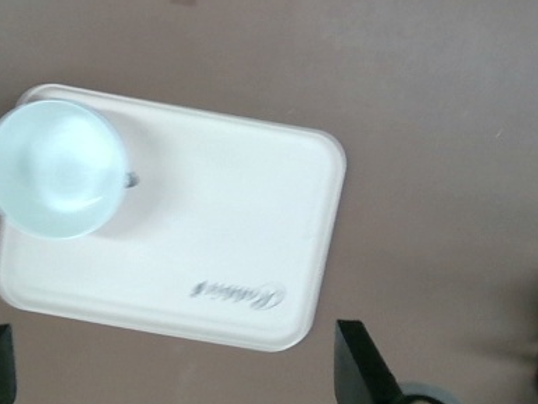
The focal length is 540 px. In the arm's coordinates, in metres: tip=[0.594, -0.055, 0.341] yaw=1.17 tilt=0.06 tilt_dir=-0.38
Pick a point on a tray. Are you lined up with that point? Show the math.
Tray: pixel (221, 234)
Going straight down, the gripper lands at: (199, 138)
Error right in the image ≈ 0.019 m
Error up in the image ≈ -0.093 m
Image right, in the arm's axes = (cos(yaw), sin(yaw)) = (cos(1.17), sin(1.17)) = (0.390, 0.921)
Image up, in the arm's axes = (-sin(yaw), cos(yaw)) = (-0.921, 0.390)
Move = error right × image right + error up × image up = 0.019 × (0.390, 0.921) + (-0.093) × (-0.921, 0.390) = (0.093, -0.019) m
Target = tip + move = (0.594, -0.055) + (0.093, -0.019) = (0.687, -0.074) m
Distance to move = √(0.093² + (-0.019)²) = 0.095 m
Lined up (within 0.02 m)? 0.095 ≥ 0.02, so no
